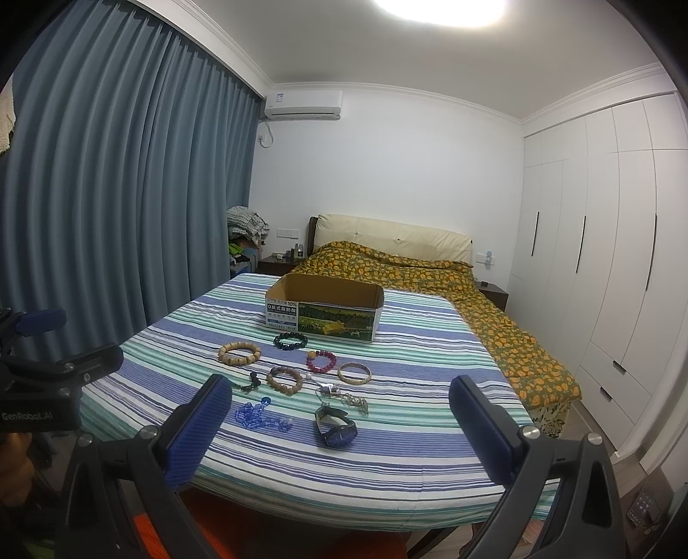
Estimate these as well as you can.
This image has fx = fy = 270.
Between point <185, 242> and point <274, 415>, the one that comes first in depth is point <274, 415>.
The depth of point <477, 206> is 8.2 ft.
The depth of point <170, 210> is 4.9 ft.
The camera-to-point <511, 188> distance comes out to 7.9 ft.
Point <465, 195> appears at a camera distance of 8.2 ft.
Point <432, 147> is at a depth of 7.8 ft.
